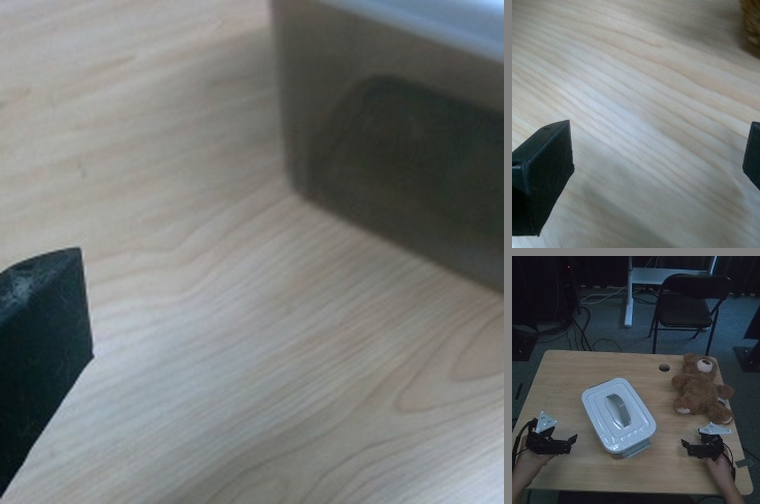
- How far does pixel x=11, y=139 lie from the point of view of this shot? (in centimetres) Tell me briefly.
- Roughly 27.8 cm from the viewpoint.
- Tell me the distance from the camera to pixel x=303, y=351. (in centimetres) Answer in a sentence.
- Its depth is about 20.0 cm.
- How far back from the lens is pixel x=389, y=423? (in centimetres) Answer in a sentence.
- It's roughly 18.2 cm from the lens.
